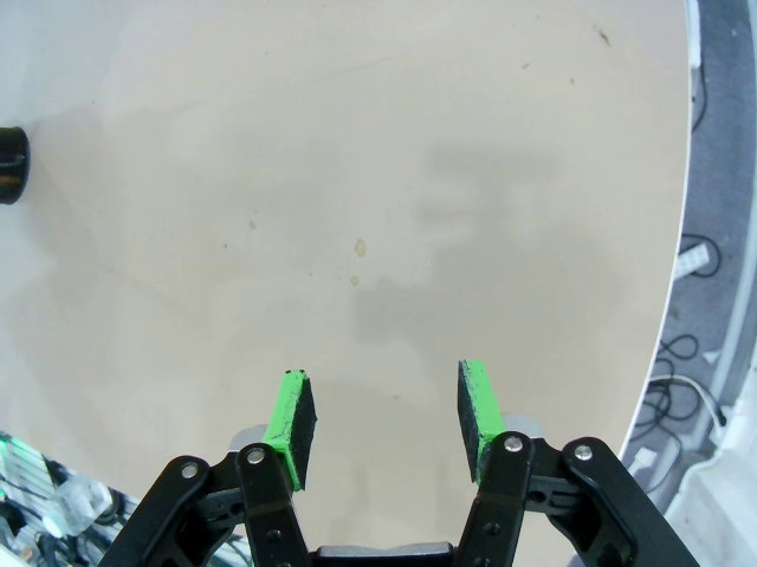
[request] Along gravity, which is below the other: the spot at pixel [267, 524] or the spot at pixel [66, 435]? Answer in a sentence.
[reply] The one that's lower is the spot at pixel [66, 435].
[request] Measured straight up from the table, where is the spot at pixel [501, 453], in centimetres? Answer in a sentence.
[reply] The spot at pixel [501, 453] is 19.1 cm above the table.
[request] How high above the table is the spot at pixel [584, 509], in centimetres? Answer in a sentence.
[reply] The spot at pixel [584, 509] is 19.9 cm above the table.
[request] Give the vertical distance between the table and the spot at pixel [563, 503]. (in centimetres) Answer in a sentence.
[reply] The spot at pixel [563, 503] is 19.5 cm above the table.
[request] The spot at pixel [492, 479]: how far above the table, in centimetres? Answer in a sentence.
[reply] Relative to the table, the height of the spot at pixel [492, 479] is 20.0 cm.
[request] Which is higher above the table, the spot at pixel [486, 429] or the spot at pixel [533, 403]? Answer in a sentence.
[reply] The one that's higher is the spot at pixel [486, 429].
